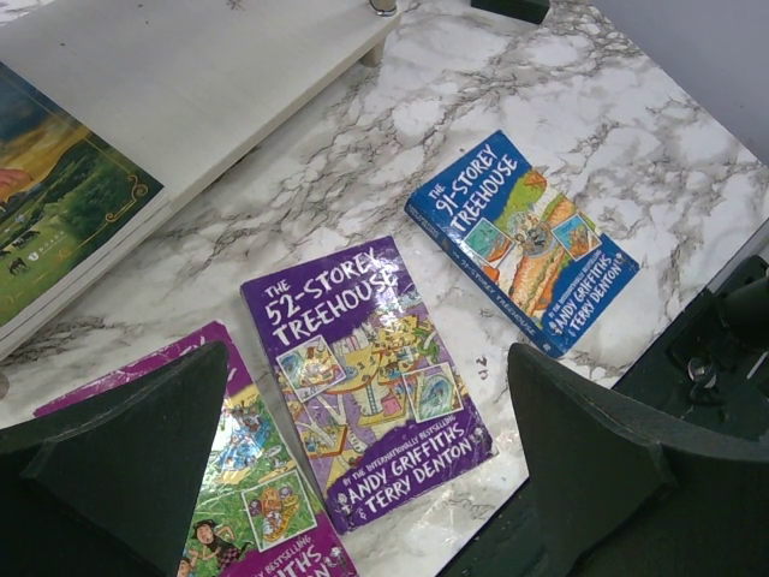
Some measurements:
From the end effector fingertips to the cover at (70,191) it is 25.4 cm.
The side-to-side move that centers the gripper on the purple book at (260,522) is 7.5 cm to the left.
